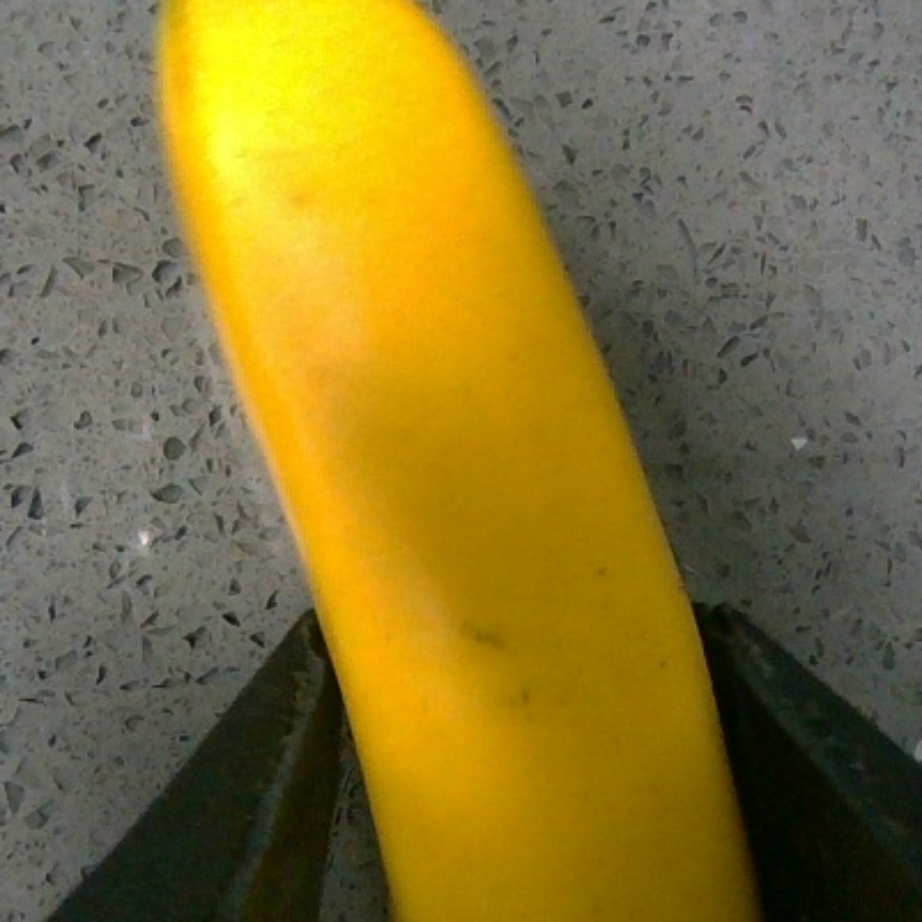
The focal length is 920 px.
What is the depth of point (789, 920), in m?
0.08
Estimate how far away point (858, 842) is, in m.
0.07
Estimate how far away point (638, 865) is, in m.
0.07
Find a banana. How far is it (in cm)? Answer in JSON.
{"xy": [433, 405], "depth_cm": 7.7}
